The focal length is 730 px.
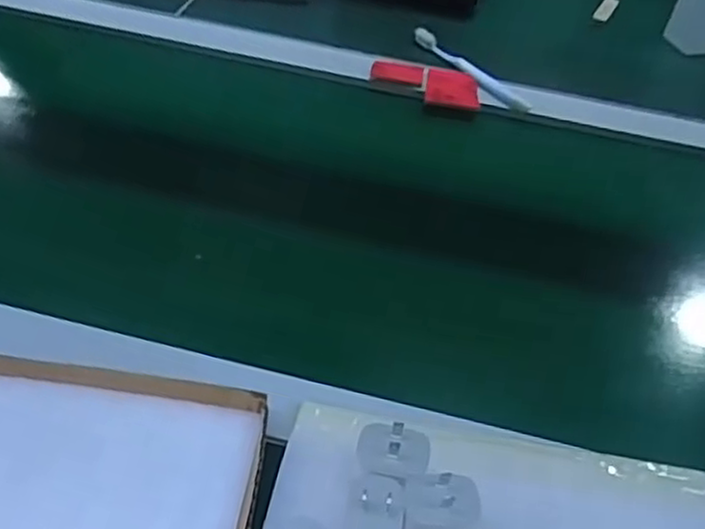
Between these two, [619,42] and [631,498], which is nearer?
[631,498]

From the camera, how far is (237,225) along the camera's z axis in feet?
2.37

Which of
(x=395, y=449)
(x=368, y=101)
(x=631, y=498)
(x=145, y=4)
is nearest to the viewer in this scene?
(x=395, y=449)

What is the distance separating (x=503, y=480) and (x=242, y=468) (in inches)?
6.30

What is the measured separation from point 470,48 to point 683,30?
263mm

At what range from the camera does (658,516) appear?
43.1 centimetres

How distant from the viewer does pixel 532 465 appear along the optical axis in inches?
18.01

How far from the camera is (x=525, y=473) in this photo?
1.482 feet

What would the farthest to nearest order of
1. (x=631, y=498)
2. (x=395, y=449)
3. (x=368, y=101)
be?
(x=368, y=101)
(x=631, y=498)
(x=395, y=449)

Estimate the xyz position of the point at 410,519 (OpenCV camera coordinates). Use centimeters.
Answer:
(3.1, 13.5, 38.7)

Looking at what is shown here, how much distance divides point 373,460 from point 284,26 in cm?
63.1

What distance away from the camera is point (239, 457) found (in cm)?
45.4

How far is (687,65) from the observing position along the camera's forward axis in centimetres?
91.8

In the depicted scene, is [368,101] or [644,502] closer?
[644,502]

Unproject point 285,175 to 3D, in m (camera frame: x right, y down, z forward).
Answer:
(-0.068, -0.090, 0.744)

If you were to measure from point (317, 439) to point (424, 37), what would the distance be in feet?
1.80

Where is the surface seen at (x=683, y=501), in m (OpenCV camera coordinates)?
(0.201, 0.144, 0.439)

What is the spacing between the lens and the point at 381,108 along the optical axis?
0.77 m

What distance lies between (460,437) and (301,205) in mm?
345

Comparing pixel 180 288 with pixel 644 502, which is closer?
pixel 644 502

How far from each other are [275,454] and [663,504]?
0.778ft

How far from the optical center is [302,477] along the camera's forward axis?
44.8 centimetres

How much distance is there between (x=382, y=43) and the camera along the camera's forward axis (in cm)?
87.4
